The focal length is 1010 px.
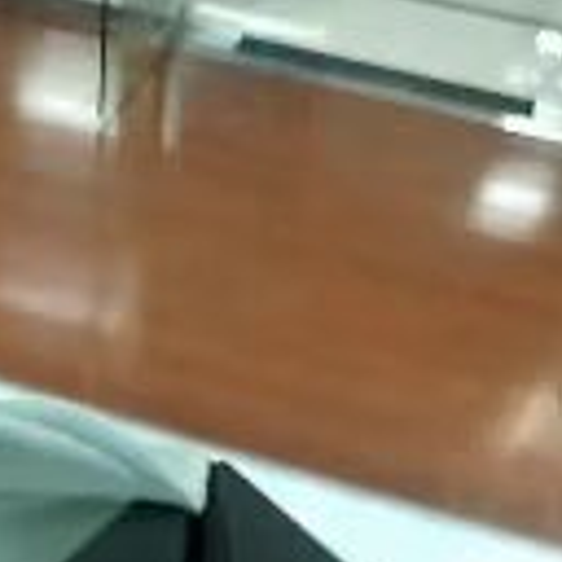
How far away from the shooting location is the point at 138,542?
0.151 m

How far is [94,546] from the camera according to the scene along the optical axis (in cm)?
14.9

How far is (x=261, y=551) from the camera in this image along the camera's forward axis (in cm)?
15.0

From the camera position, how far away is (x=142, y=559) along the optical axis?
0.145 m

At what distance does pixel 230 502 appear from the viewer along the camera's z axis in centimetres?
17.2

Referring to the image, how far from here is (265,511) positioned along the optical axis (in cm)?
16.7
